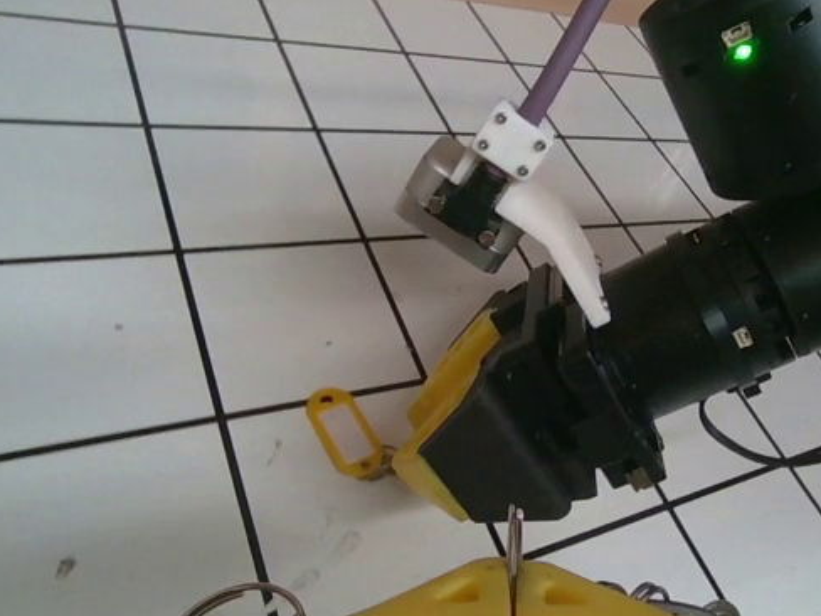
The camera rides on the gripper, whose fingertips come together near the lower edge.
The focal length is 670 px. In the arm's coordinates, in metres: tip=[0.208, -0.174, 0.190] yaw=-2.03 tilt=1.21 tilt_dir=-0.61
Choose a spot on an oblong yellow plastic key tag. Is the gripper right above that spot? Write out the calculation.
Oblong yellow plastic key tag: pixel (330, 403)
Going straight down, the gripper lands: below the picture
Error right in the picture ~ -0.019 m
Error up in the picture ~ 0.150 m
Picture right, in the arm's axes = (cos(yaw), sin(yaw)) = (cos(-2.03), sin(-2.03)) = (-0.443, -0.896)
Picture up, in the arm's axes = (-sin(yaw), cos(yaw)) = (0.896, -0.443)
Move = error right * picture right + error up * picture up = -0.019 * (-0.443, -0.896) + 0.150 * (0.896, -0.443) = (0.143, -0.049) m
New position = tip + move = (0.208, -0.174) + (0.143, -0.049) = (0.351, -0.223) m
Distance to move = sqrt(0.143**2 + (-0.049)**2) = 0.151 m
Lined up (within 0.02 m)? 0.151 >= 0.02, so no
